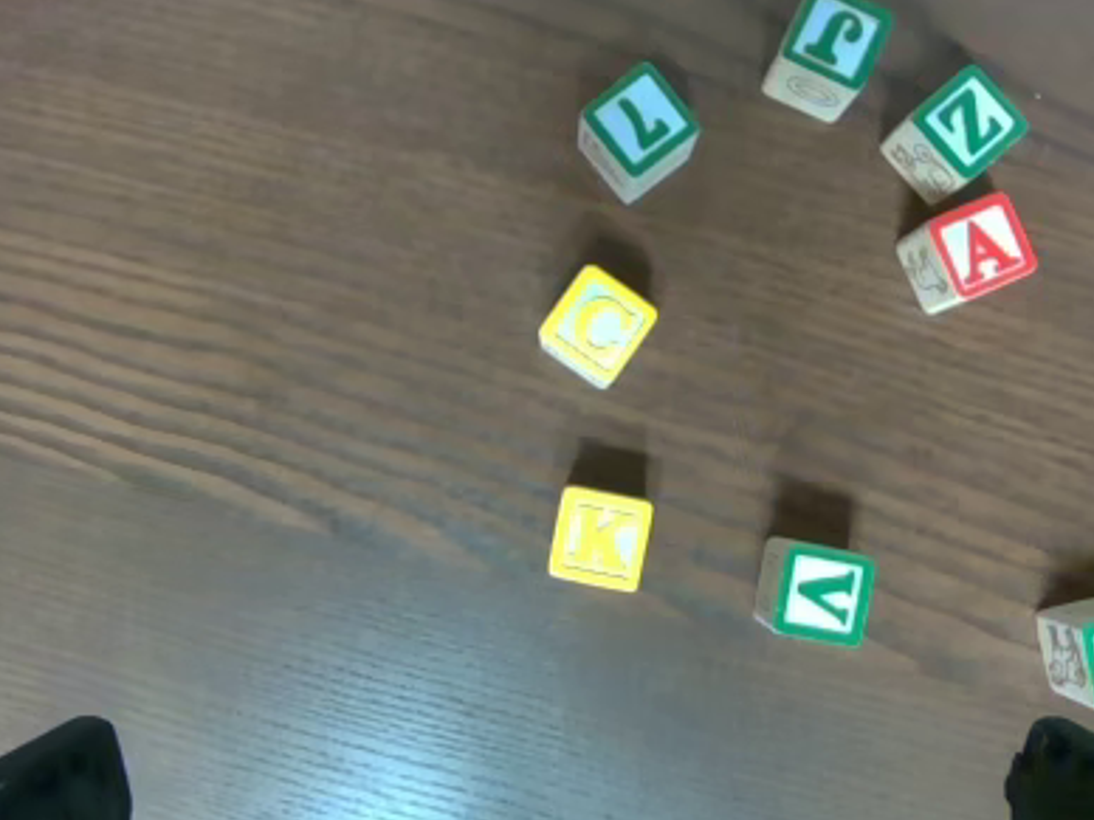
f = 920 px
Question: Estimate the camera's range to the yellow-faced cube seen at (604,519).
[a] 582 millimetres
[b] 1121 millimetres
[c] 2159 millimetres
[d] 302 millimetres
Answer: [d] 302 millimetres

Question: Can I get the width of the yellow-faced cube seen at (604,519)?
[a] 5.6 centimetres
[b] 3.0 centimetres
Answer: [b] 3.0 centimetres

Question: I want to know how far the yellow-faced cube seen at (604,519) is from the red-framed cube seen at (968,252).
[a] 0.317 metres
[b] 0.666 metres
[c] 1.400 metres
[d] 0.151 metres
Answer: [d] 0.151 metres

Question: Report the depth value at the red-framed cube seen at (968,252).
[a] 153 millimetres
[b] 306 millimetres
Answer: [b] 306 millimetres

